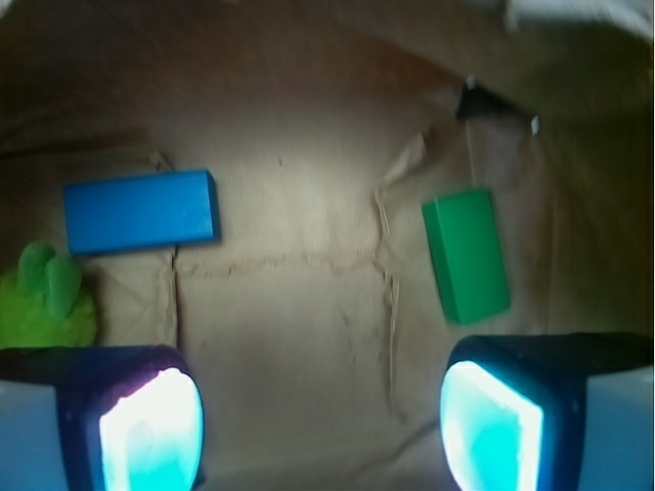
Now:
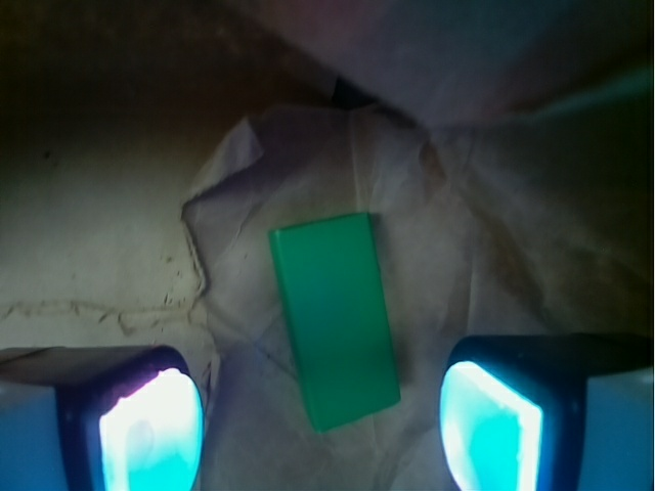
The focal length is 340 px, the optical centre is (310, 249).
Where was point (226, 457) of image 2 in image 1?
[400, 352]
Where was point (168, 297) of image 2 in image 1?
[359, 248]
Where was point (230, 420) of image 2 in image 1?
[402, 327]
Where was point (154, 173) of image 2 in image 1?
[345, 169]
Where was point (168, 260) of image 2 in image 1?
[358, 224]
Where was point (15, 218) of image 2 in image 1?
[263, 202]
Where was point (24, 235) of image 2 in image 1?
[270, 213]
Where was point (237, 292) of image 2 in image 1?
[403, 244]
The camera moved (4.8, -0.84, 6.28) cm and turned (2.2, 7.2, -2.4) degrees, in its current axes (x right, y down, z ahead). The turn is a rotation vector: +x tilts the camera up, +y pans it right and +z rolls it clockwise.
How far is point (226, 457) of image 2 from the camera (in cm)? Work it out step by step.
Same point in image 1: (400, 352)
Lens distortion: too large to triangulate
Depth ≈ 10.5 cm
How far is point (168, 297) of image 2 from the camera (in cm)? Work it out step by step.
Same point in image 1: (359, 248)
Lens distortion: small
Without the rotation = (359, 248) rotated by (-2.2, -7.2, 2.4) degrees = (316, 262)
Disparity in x = 316 − 168 = 148 px
Pixels from centre = 316 − 310 = 6 px
Depth = (focal length × move right − pixels from centre × move ahead) ÷ disparity = (340 × 4.8 − 6 × 6.28) ÷ 148 = (1632 − 37.68) ÷ 148 = 1594.32 ÷ 148 = 10.8 cm
